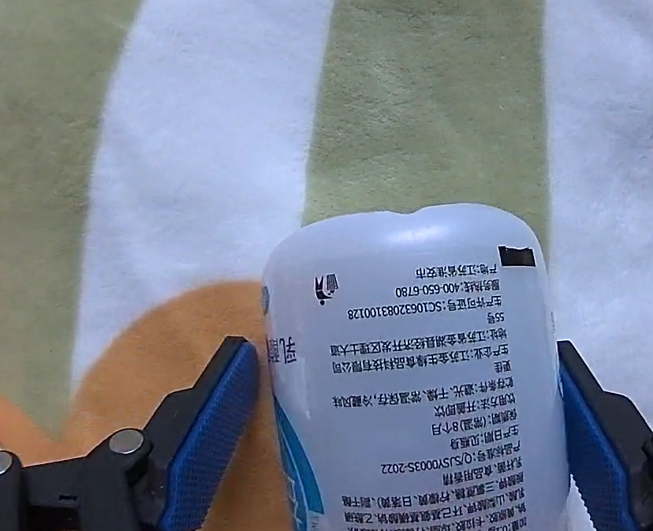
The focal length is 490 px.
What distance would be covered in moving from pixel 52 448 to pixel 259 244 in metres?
0.087

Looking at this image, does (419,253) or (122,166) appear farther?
(122,166)

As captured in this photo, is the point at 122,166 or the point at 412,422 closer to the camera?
the point at 412,422

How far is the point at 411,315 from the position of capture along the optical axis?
0.255ft

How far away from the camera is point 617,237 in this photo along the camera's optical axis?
120 millimetres

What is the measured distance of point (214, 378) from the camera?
10.0cm

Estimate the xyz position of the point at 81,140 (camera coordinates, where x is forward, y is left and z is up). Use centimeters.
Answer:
(12.9, 7.4, 3.5)

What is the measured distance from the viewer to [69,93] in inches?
5.12

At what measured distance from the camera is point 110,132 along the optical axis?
0.423 feet

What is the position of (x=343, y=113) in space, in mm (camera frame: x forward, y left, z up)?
(130, -4, 42)

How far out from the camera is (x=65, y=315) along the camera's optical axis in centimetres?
12.3

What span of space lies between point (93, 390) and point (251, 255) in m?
0.059

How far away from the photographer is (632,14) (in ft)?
0.411

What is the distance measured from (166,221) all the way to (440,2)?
104 millimetres

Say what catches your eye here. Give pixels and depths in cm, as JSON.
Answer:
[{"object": "flowered blanket", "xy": [211, 70], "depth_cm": 13.2}, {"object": "white plastic cup", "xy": [413, 435], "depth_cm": 7.5}]

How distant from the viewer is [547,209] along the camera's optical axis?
0.402 ft

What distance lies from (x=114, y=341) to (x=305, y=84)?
89 mm
